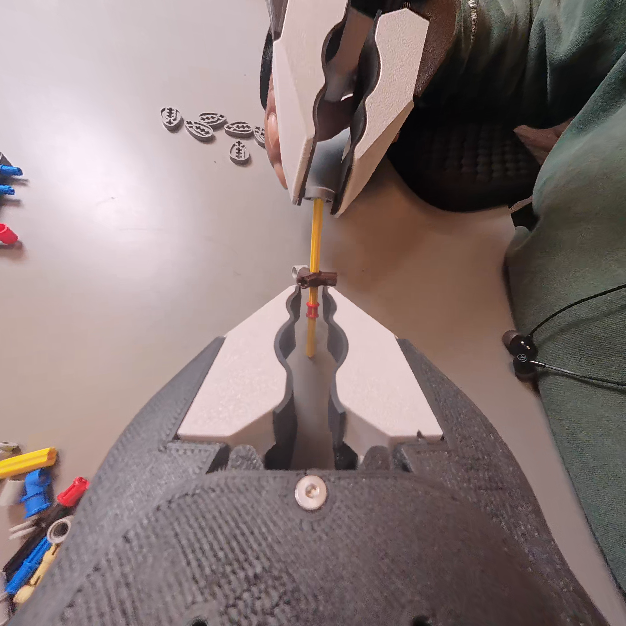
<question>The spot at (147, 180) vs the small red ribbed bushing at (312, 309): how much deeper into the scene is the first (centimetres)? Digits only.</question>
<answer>3.9</answer>
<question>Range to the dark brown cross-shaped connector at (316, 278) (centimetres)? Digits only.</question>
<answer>13.6</answer>
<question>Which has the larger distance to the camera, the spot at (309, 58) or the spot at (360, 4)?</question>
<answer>spot at (360, 4)</answer>
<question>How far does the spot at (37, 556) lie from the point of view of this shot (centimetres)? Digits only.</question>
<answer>9.8</answer>
